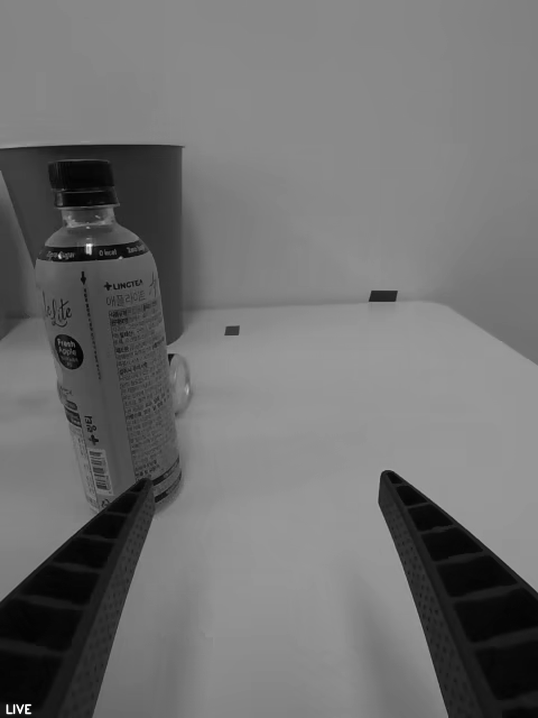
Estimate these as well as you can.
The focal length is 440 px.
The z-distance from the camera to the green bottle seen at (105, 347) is 23 centimeters.
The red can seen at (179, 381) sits 39 centimeters from the camera.
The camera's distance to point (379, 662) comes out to 20 centimeters.
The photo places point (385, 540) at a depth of 26 centimeters.
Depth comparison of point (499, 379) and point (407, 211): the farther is point (407, 211).
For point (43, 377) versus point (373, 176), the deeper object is point (373, 176).
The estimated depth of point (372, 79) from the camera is 56 centimeters.
